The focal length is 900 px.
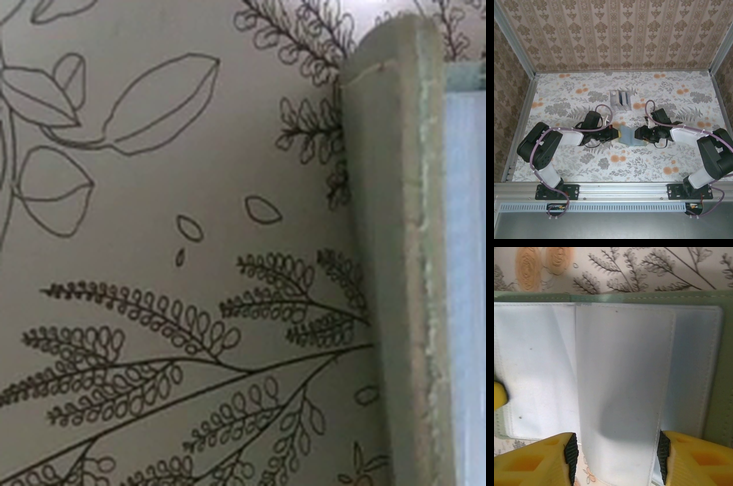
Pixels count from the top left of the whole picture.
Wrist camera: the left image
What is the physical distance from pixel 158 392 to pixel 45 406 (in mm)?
16

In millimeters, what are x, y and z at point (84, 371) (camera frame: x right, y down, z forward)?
(-18, 15, 108)

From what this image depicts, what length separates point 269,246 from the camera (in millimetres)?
128

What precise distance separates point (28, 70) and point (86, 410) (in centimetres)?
3.8

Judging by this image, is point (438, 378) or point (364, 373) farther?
point (364, 373)

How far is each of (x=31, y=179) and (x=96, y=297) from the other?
15 mm

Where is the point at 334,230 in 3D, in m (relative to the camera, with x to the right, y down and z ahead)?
(0.014, -0.002, 0.138)

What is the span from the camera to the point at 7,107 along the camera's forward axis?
102 mm

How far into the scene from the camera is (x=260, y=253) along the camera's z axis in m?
0.13

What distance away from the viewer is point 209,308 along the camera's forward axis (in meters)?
0.12

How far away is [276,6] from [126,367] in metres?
0.05

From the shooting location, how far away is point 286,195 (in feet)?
0.43

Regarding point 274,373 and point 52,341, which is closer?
point 52,341

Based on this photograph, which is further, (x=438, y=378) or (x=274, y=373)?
(x=274, y=373)

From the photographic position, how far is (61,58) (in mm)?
106

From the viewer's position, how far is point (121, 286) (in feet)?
0.36

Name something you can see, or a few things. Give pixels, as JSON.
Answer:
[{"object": "small grey-green folding card holder", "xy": [392, 308]}]

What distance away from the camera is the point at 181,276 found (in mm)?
117
